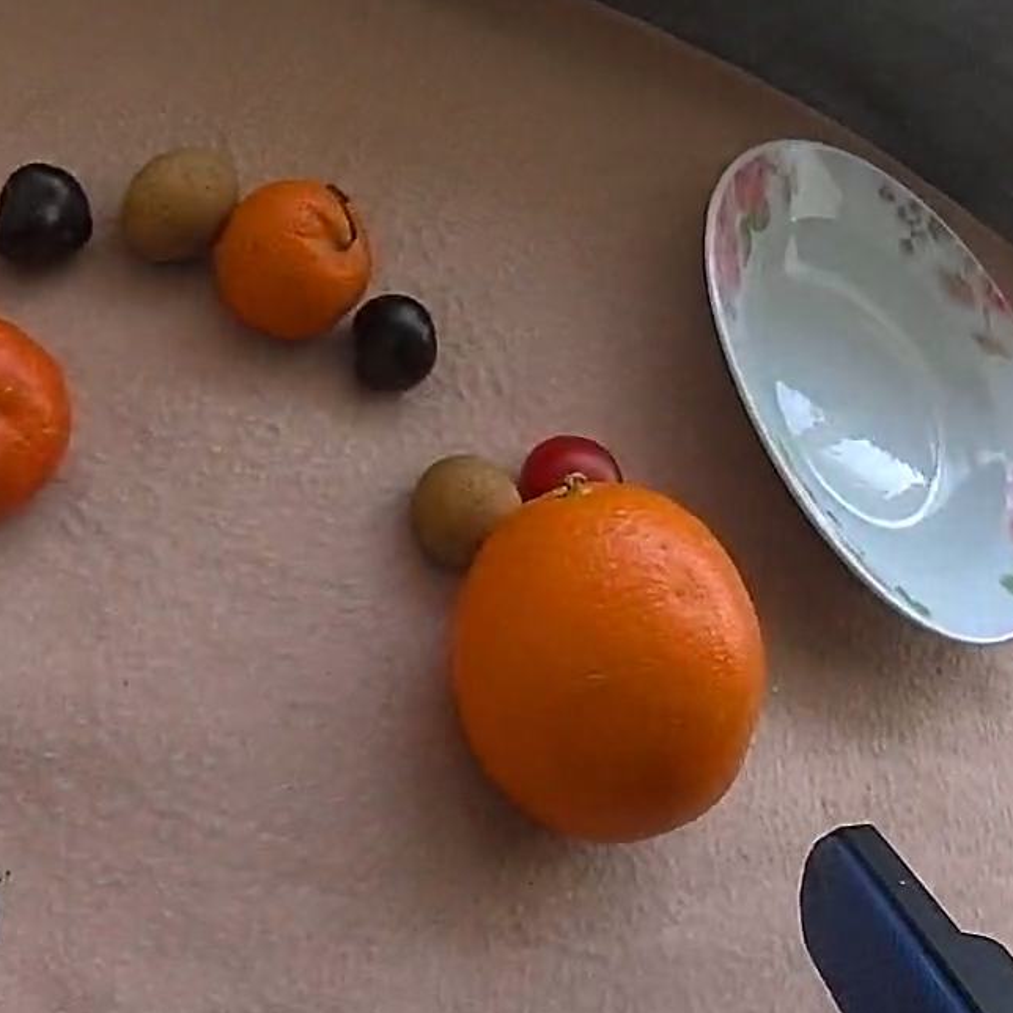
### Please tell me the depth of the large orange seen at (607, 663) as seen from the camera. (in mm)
roughly 175 millimeters

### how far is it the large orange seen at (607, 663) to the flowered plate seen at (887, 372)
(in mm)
roughly 211 millimeters

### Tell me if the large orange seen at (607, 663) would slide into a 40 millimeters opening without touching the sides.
nope

